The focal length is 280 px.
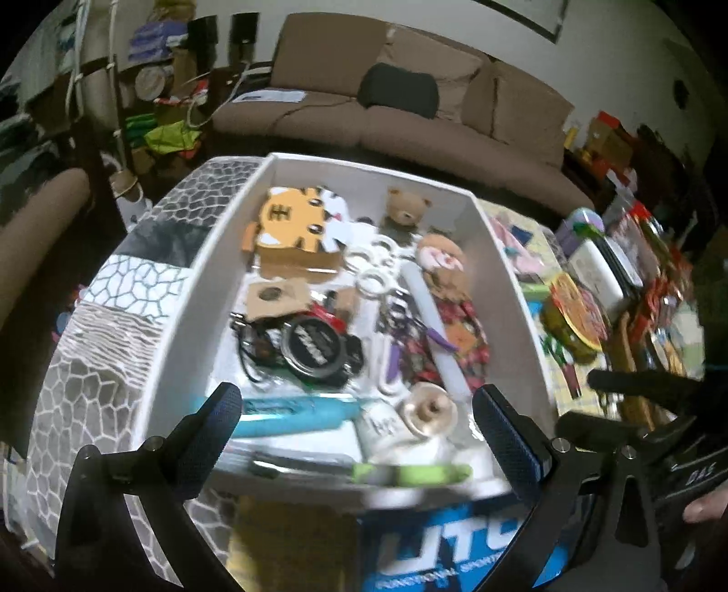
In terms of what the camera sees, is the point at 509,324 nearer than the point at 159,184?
Yes

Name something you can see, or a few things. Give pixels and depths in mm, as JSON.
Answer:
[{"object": "snowman doll", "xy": [446, 273], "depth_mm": 340}, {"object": "teddy bear", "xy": [405, 207], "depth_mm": 362}, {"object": "dark round cream tin", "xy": [314, 351], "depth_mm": 241}, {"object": "brown sofa", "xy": [409, 118], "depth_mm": 1015}, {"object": "green pen", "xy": [410, 474], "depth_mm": 206}, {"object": "teal tube", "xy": [291, 410], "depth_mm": 223}]

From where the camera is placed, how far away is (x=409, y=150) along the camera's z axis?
94.1 cm

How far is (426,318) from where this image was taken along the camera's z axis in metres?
0.307

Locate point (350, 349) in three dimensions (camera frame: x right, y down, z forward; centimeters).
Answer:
(-0.7, 4.7, 27.4)

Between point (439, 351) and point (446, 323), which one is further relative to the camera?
point (446, 323)

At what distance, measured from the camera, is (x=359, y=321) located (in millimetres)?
326

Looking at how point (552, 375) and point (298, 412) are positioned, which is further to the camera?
point (552, 375)

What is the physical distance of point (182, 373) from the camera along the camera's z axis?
0.180 meters

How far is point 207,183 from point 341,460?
1.736 feet

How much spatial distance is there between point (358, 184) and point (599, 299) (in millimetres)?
519

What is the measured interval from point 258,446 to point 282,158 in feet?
1.189

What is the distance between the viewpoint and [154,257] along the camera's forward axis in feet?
1.080

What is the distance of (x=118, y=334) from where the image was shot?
0.249 meters

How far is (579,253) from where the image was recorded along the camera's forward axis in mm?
477

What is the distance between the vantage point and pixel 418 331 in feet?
0.965

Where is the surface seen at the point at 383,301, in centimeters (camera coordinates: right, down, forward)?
(3.2, -0.1, 34.3)

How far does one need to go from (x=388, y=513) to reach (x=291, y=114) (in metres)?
1.133
